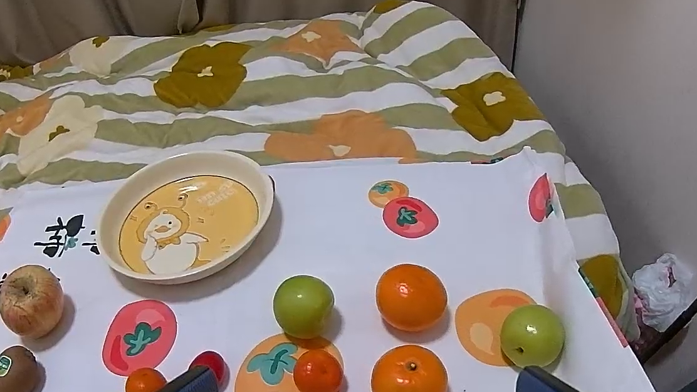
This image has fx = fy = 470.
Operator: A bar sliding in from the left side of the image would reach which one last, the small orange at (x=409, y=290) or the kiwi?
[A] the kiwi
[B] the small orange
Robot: B
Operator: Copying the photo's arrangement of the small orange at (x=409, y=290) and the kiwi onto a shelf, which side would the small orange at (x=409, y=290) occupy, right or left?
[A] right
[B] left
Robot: A
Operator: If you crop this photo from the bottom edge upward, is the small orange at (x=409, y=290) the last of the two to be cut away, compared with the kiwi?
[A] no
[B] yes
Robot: B
